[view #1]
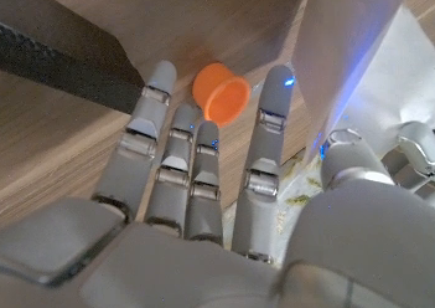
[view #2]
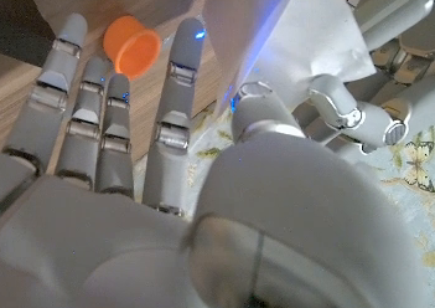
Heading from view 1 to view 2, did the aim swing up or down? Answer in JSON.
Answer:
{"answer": "down"}
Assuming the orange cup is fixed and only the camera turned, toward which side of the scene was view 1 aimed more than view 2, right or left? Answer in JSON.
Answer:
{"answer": "left"}
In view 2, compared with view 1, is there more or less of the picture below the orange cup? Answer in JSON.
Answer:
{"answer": "more"}
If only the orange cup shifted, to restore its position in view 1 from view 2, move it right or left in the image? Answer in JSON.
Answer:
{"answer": "right"}
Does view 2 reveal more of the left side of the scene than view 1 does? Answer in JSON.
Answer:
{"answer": "no"}
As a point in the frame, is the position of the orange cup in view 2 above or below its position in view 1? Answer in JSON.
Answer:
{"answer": "above"}
